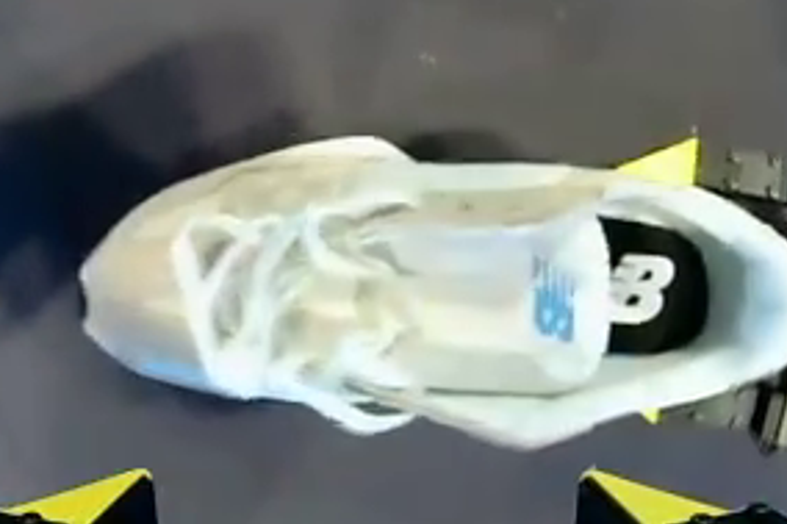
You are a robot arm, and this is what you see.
<question>Looking at the white tongue, how wide is it?</question>
<answer>Looks like 0.068 meters.</answer>
